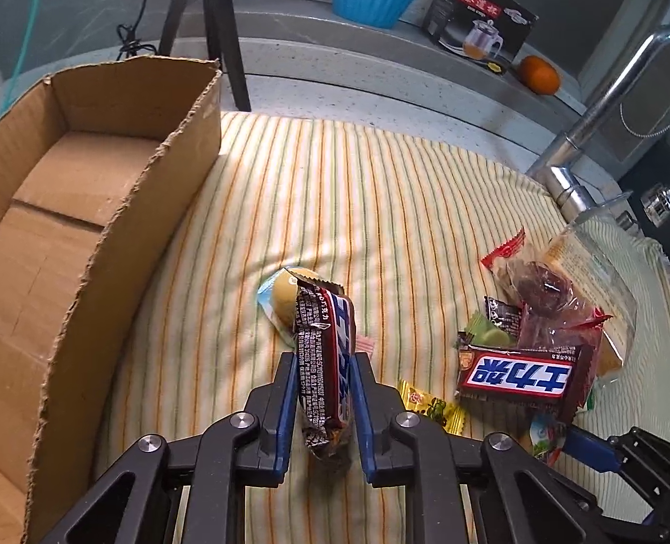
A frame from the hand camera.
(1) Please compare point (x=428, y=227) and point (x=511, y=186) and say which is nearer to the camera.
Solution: point (x=428, y=227)
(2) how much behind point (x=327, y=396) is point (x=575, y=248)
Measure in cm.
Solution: 7.8
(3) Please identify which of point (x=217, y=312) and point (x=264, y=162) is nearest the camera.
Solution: point (x=217, y=312)
